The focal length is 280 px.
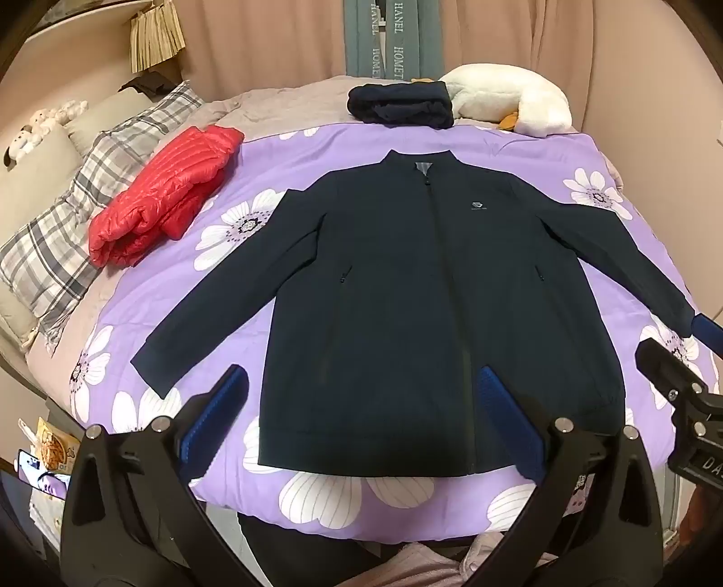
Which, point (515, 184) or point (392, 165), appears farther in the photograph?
point (392, 165)

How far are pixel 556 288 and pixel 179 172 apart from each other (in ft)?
2.778

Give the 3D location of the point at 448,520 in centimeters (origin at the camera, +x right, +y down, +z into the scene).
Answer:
(9.3, 24.6, 20.7)

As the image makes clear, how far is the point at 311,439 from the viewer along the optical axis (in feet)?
0.891

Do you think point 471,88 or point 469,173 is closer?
point 469,173

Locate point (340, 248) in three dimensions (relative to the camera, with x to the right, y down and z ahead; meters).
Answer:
(-0.036, -0.067, 0.465)

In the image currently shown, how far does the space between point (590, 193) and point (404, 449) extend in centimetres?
80.4

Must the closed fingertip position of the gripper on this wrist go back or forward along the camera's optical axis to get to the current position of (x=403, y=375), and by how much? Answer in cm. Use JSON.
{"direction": "forward", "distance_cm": 18.2}

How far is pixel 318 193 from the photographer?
1.862ft

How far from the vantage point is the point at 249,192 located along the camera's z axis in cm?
64.5

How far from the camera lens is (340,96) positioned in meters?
0.957

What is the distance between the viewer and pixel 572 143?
0.624m

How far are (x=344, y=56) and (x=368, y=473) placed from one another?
60.22 inches

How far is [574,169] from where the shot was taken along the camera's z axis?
61.2 cm

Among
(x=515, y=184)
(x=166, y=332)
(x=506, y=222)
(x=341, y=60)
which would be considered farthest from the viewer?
(x=341, y=60)

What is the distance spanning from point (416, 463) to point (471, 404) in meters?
0.091

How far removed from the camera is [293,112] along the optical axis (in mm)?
886

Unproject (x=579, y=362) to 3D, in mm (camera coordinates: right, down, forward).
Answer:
(295, 100, 283)

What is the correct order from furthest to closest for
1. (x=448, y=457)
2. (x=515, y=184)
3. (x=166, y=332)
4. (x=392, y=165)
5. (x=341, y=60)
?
1. (x=341, y=60)
2. (x=392, y=165)
3. (x=515, y=184)
4. (x=166, y=332)
5. (x=448, y=457)

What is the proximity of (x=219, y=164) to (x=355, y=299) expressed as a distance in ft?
1.863

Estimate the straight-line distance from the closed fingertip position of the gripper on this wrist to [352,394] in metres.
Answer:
0.194

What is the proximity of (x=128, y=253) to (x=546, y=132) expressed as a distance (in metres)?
1.240

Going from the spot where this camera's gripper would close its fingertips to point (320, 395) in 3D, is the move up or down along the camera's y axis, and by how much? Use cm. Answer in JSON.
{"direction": "down", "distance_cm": 9.0}

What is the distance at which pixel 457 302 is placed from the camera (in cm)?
36.7

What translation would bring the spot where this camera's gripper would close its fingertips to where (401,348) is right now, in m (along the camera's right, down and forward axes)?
(0.050, 0.039, 0.204)

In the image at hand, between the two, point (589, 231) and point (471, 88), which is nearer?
point (589, 231)

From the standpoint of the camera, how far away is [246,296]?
406mm
